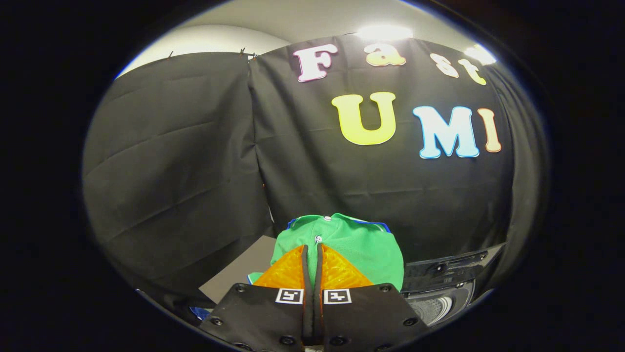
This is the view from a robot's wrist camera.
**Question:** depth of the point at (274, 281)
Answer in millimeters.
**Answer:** That's 77 millimeters.

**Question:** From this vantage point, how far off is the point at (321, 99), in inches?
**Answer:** Maybe 28.8 inches.

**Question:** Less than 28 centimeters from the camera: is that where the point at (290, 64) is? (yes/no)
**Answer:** no

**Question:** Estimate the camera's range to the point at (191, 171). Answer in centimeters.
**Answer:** Estimated at 56.2 centimeters.

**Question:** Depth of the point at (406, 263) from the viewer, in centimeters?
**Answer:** I'd estimate 83.7 centimeters.

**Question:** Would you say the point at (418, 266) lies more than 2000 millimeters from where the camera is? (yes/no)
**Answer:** no

